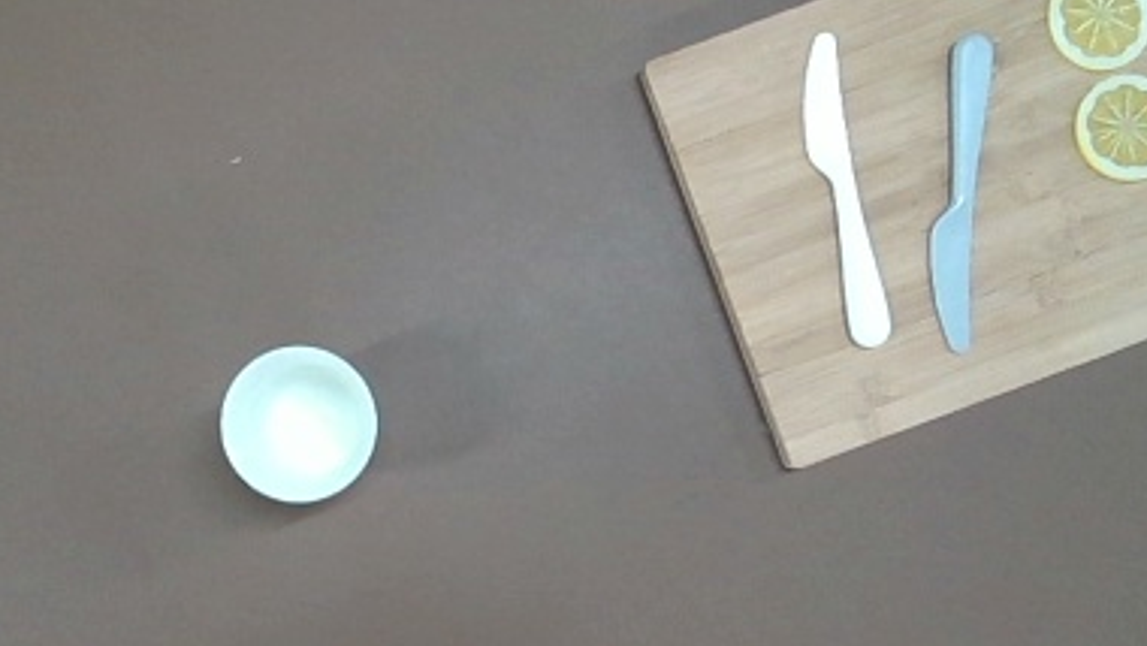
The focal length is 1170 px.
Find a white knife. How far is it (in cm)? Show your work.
Location: (825, 128)
Opposite edges: (812, 45), (869, 344)
Size in the image = sqrt((869 - 812)^2 + (344 - 45)^2) = 304 px
Actual size: about 16.7 cm
Depth = focal length * actual size / size in the image = 1170 * 16.7 / 304 = 64.3 cm
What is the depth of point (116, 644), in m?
0.654
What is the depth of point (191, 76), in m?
0.653
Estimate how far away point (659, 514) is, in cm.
65.3
